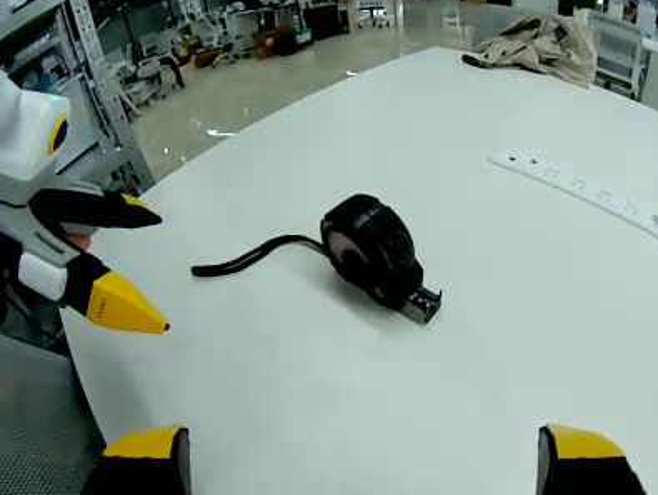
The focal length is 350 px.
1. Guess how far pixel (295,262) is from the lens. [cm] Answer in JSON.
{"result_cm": 37.4}
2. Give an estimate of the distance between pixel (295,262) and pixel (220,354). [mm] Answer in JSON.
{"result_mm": 125}
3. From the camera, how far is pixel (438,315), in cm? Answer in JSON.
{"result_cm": 29.6}
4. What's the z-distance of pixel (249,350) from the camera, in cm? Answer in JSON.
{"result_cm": 30.5}
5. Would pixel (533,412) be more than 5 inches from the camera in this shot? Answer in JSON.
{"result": true}
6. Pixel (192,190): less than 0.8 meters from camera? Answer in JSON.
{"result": true}
